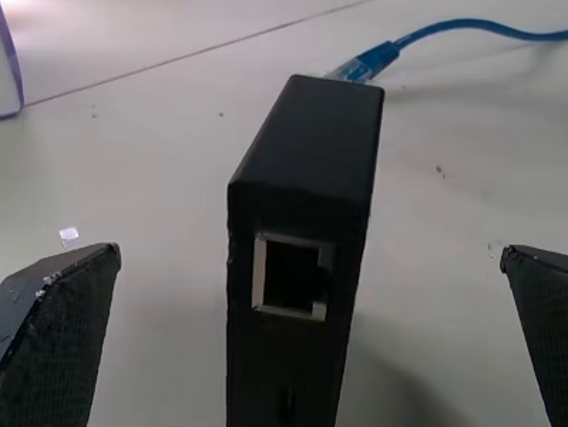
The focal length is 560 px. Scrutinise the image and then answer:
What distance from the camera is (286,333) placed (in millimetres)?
85

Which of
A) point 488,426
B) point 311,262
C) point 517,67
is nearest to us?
point 311,262

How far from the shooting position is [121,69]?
0.862 feet

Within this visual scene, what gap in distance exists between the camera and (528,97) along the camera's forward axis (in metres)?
0.23

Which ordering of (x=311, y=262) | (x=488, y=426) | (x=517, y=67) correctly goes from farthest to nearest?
(x=517, y=67) → (x=488, y=426) → (x=311, y=262)

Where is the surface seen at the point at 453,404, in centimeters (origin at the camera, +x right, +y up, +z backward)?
(3.1, -3.6, -10.5)

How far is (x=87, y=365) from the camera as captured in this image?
8.3 cm

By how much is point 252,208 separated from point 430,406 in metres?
0.06

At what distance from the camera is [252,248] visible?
79 mm

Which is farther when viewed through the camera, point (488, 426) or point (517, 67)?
point (517, 67)

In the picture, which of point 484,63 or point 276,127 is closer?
point 276,127

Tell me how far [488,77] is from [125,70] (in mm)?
165

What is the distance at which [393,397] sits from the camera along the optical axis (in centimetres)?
10.6

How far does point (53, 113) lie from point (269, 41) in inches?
4.99

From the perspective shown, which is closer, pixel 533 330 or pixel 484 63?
pixel 533 330

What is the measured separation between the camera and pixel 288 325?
84 millimetres

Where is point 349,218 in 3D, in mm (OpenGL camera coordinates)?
(9, -1, -76)

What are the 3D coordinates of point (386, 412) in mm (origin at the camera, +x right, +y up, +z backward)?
(19, -37, -104)

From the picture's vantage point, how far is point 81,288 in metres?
0.08

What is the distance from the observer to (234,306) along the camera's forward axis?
8.4 centimetres

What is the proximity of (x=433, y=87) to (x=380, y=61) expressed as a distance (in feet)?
0.09

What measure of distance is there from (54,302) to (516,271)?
0.08 meters

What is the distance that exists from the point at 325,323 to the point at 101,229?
0.284 feet
